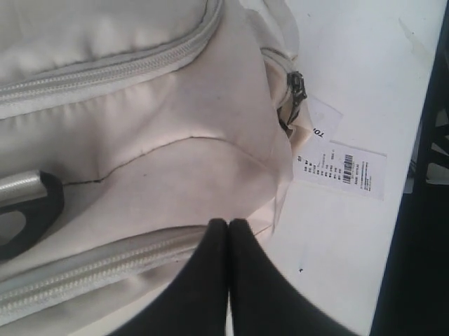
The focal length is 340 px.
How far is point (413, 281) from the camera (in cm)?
33.3
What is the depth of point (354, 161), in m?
0.357
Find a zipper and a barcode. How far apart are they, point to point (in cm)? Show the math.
Zipper: pixel (52, 283), depth ≈ 11.9 cm
Barcode: pixel (348, 162), depth ≈ 35.5 cm
Difference across the image ≈ 18.9 cm
Depth difference = 35.5 - 11.9 = 23.6 cm
Straight-line distance = √(difference across the image² + depth difference²) = √(18.9² + 23.6²) = 30.2 cm
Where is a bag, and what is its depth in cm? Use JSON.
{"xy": [158, 105], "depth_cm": 14.4}
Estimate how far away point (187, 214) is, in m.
0.132
